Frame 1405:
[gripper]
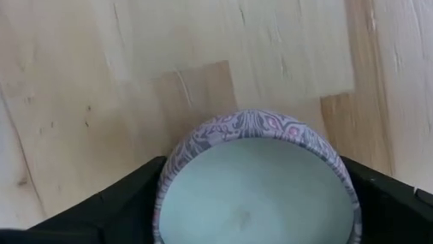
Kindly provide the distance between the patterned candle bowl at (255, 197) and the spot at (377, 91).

About 6.2 cm, straight-line.

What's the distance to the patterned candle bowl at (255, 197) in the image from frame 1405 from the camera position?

Its depth is about 8.4 cm.

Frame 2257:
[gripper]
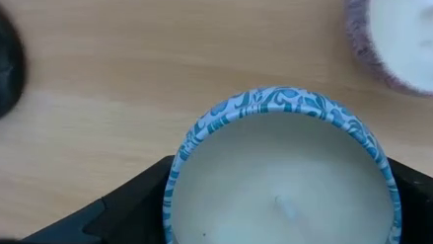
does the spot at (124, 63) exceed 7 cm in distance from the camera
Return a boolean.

true

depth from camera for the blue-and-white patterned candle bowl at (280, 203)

Close to 9.0 cm.

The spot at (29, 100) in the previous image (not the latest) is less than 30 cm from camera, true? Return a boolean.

true

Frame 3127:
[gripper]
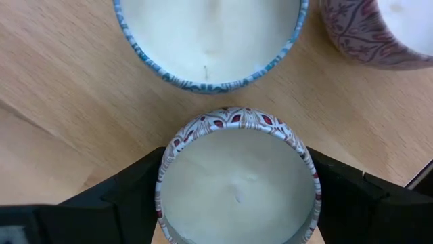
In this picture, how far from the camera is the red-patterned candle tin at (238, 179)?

The red-patterned candle tin at (238, 179) sits about 9.3 cm away.

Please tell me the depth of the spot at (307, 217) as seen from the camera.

8.7 cm from the camera.

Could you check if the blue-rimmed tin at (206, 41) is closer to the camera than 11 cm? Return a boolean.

true

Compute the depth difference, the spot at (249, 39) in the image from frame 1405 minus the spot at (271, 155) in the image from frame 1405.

2.1 cm farther.

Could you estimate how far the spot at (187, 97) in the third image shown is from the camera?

About 10.7 cm from the camera.

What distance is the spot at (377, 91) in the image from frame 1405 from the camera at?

Its depth is about 10.1 cm.

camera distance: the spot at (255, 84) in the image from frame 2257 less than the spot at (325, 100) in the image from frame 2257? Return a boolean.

false

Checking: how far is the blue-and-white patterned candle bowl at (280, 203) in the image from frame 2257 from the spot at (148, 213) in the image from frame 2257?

Roughly 3.6 cm.

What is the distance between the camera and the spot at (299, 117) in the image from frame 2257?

7.9 cm from the camera.

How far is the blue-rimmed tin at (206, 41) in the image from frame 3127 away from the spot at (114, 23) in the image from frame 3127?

That's roughly 5.0 cm.

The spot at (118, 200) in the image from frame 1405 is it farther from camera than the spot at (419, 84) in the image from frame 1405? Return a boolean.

false

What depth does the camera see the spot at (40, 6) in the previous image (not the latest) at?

Maybe 14.9 cm.

